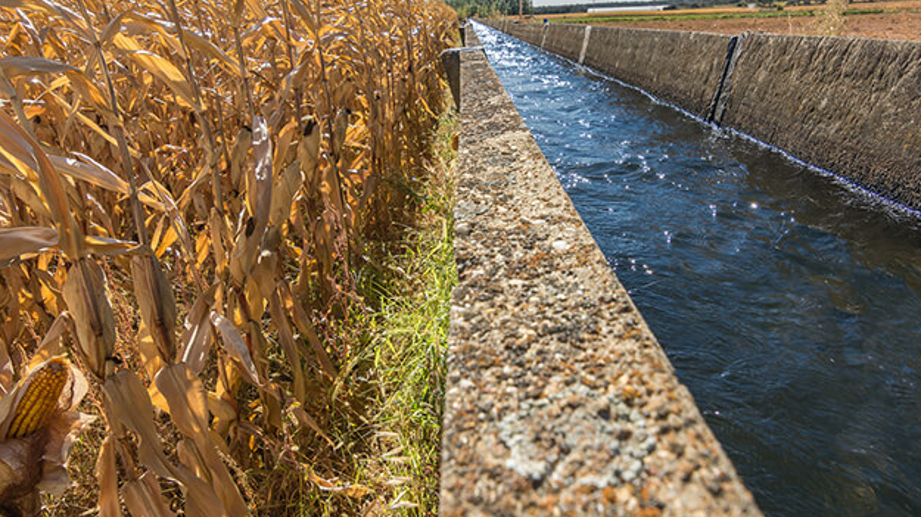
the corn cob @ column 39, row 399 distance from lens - 93 centimetres
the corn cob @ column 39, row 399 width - 5 centimetres
